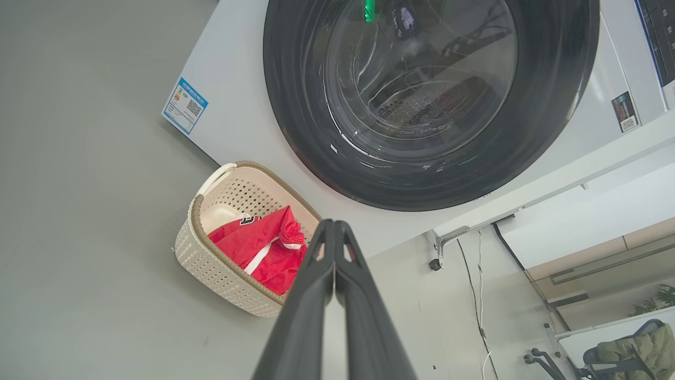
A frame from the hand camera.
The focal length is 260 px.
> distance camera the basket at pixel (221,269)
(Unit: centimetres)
38.8
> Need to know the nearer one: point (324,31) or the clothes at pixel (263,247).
point (324,31)
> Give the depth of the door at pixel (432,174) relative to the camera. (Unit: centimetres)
46.3
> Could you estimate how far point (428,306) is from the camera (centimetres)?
108.9
